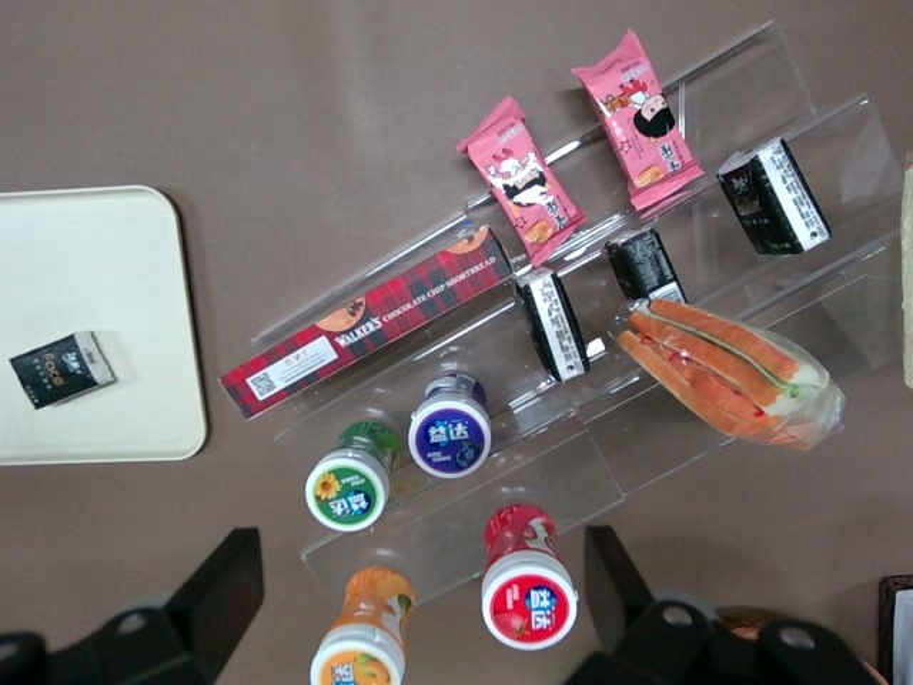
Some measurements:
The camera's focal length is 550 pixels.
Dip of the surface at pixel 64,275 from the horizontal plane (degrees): 1 deg
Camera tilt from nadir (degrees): 10 deg
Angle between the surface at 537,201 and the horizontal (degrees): 2 deg
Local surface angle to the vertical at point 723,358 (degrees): 21 deg
